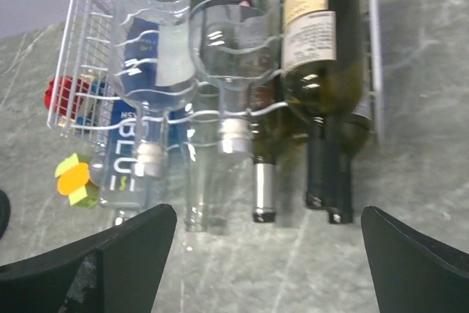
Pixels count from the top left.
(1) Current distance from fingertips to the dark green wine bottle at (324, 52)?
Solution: 16.8 centimetres.
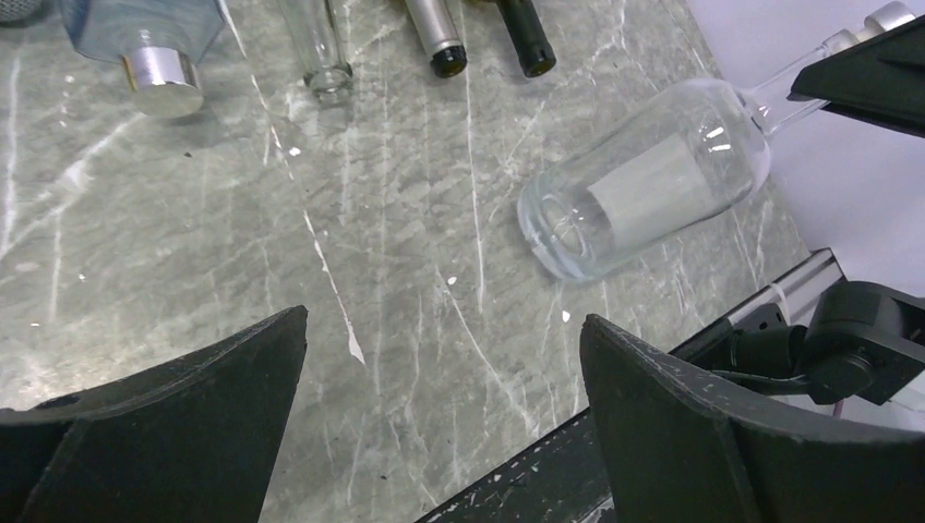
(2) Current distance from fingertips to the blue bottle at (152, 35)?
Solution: 22.5 centimetres.
